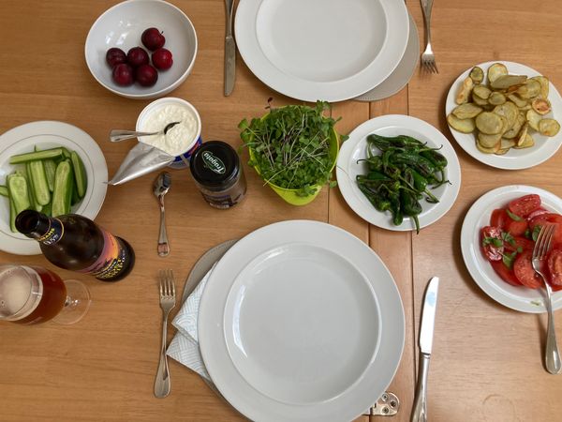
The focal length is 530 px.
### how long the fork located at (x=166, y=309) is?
17.7 centimeters

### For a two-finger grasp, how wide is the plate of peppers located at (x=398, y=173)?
17.9 centimeters

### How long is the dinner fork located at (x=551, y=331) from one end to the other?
19.4 centimeters

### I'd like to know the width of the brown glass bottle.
6.8 centimeters

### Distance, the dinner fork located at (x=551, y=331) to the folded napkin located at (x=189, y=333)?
48.5 centimeters

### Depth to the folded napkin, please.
69.9 centimeters

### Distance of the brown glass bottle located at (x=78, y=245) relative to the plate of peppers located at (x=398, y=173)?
43.4 centimeters

